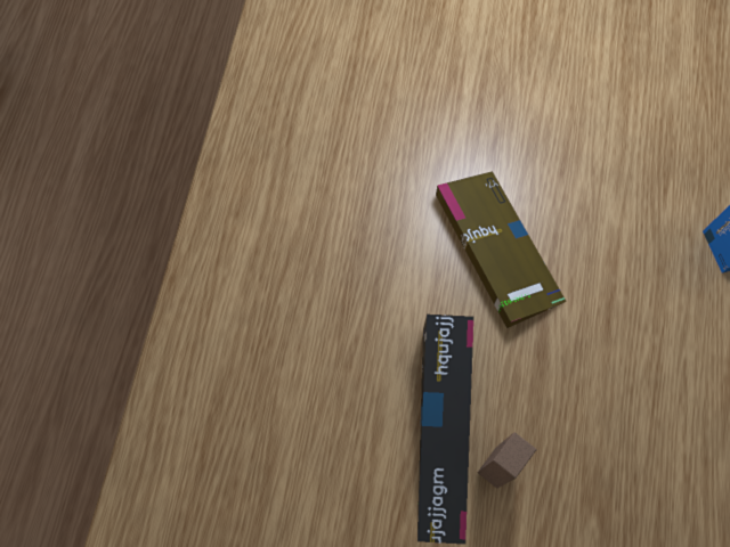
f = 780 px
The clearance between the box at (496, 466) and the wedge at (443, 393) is 1.0 cm.
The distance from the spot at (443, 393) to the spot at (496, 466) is 9.4 cm.
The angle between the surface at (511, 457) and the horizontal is 0 degrees.
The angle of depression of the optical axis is 70 degrees.
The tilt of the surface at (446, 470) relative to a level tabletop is 14 degrees.
